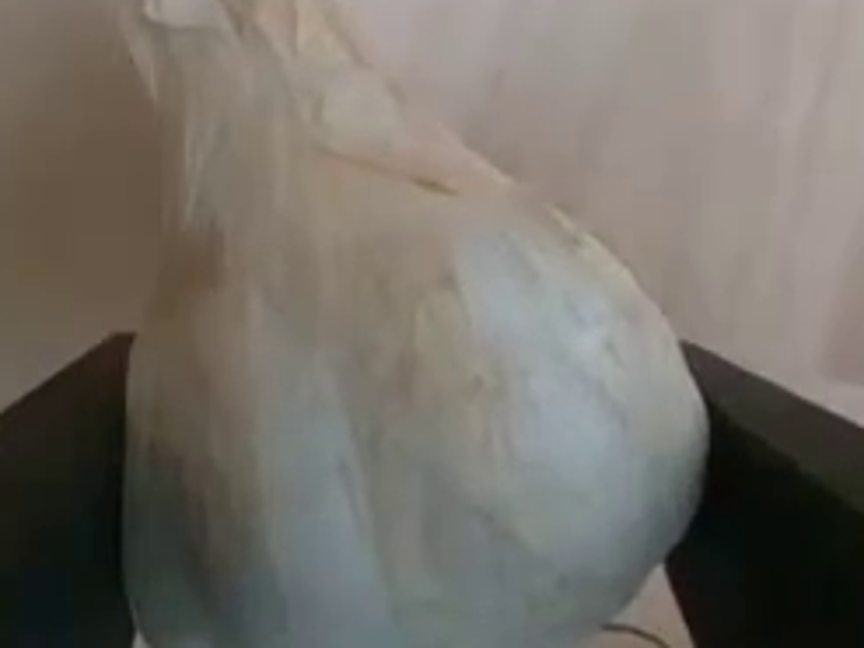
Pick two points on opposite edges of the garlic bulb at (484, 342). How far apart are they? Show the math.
Physical size ≈ 4.2 cm
Opposite edges: (142, 340), (681, 344)
Size in pixels = √((681 − 142)² + (344 − 340)²) = 539 px
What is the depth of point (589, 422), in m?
0.080
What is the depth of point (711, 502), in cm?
9.0
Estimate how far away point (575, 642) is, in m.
0.083
